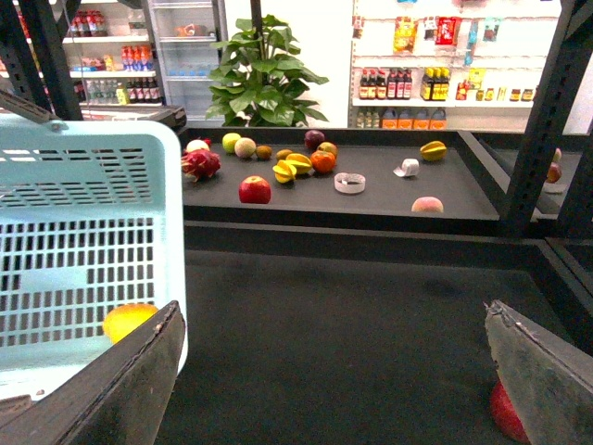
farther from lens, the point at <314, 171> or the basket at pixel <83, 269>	the point at <314, 171>
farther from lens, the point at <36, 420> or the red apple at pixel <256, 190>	the red apple at pixel <256, 190>
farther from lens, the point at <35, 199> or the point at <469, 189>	the point at <469, 189>
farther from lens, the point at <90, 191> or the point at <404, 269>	the point at <404, 269>
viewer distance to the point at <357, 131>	59.2 in
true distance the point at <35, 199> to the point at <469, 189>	43.1 in
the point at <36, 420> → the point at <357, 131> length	60.3 in
